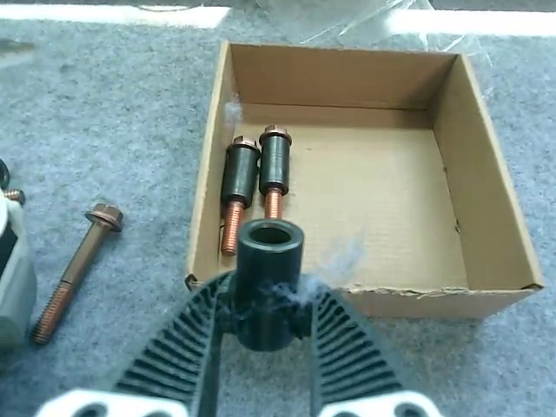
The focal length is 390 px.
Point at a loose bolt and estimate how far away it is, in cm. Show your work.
Pixel: (79, 270)
Opposite edges: (50, 338), (110, 205)
Apparent size = sqrt((110 - 50)^2 + (338 - 205)^2) = 146 px
Real size ≈ 7.2 cm
Distance from the camera = focal length * real size / apparent size = 390 * 7.2 / 146 = 19.2 cm
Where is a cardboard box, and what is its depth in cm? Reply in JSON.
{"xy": [486, 218], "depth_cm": 20.6}
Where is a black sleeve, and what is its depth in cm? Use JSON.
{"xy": [270, 261], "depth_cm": 10.5}
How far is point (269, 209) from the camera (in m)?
0.224
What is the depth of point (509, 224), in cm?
18.7
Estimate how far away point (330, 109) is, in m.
0.280
